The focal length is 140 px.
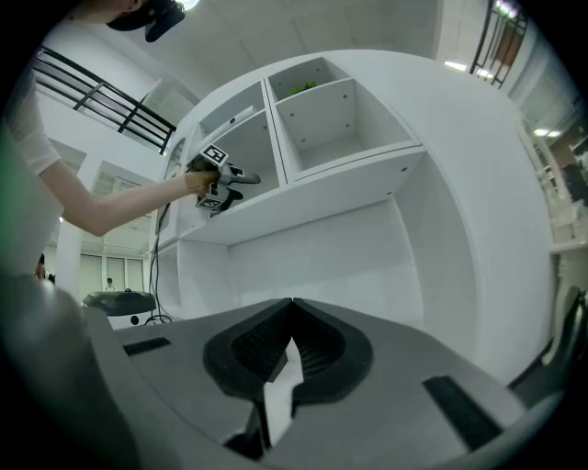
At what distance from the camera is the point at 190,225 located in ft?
1.402

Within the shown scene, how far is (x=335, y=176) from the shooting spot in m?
0.243

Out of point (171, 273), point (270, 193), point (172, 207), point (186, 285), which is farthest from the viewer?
point (171, 273)

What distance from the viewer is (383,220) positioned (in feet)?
1.319

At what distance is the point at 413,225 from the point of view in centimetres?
32.0

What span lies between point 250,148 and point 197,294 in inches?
22.07

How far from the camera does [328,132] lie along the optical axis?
464 millimetres

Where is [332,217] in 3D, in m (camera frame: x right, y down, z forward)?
(0.128, -0.048, 0.463)

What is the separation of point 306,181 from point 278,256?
0.325m

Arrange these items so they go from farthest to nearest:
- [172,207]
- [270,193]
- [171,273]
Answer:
[171,273], [172,207], [270,193]

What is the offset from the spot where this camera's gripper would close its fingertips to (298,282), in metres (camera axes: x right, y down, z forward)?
(0.019, 0.125, 0.356)

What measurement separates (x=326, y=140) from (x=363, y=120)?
17.8 cm

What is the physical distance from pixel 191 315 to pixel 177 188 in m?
0.376

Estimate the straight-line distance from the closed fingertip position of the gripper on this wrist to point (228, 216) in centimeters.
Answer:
27.2

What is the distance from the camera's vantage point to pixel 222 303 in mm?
460

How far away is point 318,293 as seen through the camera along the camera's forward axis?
43.2 cm

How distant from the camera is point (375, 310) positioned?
0.361 meters

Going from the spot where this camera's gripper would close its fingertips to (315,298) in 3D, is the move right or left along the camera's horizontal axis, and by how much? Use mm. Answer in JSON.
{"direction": "right", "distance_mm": 76}

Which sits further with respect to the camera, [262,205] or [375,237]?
[375,237]

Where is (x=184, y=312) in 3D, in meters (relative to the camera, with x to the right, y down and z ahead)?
(-0.337, 0.249, 0.318)

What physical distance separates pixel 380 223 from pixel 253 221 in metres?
0.396

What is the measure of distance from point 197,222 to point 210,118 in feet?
1.821

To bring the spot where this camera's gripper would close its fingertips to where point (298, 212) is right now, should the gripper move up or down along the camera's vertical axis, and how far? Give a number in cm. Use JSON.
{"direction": "up", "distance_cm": 10.5}

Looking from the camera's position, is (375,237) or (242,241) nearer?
(375,237)

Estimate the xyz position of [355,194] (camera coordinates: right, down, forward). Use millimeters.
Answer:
(153, -94, 329)

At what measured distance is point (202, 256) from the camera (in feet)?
1.455

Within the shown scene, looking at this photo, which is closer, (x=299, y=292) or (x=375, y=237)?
(x=375, y=237)
